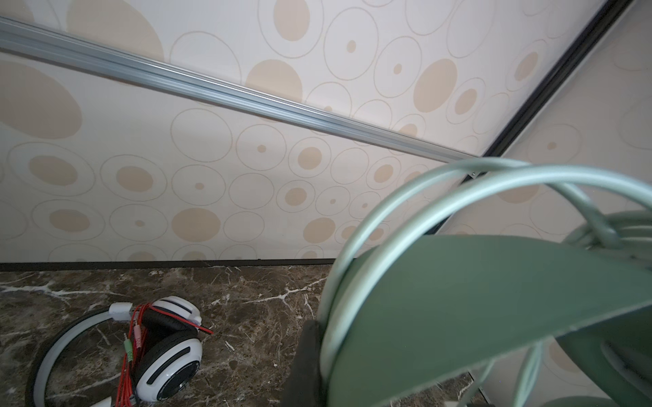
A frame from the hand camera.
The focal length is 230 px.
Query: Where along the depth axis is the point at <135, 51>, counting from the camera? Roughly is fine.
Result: about 329 mm
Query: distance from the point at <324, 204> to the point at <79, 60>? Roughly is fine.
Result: about 504 mm
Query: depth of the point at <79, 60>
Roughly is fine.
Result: about 295 mm
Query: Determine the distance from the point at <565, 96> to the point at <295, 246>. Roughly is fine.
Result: about 795 mm
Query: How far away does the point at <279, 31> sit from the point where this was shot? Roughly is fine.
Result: about 363 mm
